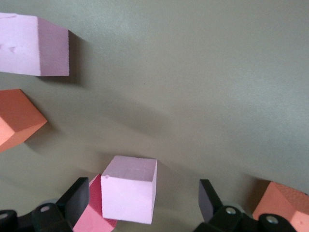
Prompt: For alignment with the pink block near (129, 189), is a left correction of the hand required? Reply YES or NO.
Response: YES.

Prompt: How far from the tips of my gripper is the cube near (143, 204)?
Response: About 7.4 centimeters.

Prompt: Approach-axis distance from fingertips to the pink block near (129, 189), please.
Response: About 5.6 centimeters.

